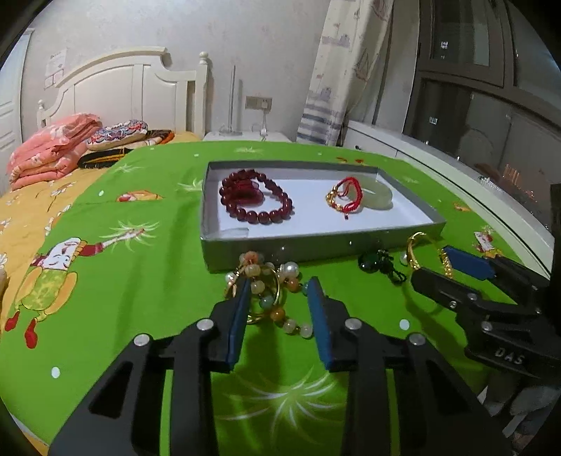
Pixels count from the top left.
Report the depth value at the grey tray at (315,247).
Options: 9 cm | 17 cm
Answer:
17 cm
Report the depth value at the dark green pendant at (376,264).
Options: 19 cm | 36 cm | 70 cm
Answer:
19 cm
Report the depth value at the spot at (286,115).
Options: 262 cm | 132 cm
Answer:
132 cm
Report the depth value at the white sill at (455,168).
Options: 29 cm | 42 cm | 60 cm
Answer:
42 cm
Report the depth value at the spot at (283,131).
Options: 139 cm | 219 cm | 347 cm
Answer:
139 cm
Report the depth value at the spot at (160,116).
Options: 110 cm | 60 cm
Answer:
110 cm
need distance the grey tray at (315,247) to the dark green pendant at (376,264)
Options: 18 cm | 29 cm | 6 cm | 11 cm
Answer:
6 cm
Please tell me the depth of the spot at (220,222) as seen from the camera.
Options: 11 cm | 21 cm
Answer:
21 cm
